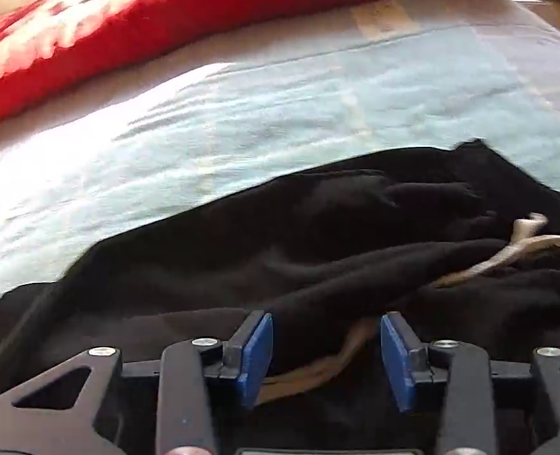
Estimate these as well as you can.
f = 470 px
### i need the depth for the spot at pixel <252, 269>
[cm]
34

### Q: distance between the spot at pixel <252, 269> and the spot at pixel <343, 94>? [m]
0.26

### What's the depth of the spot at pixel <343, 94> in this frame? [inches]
20

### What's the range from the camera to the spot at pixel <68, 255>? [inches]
16

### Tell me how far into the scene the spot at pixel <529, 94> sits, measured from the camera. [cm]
43

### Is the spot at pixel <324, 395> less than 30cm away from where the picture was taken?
Yes.

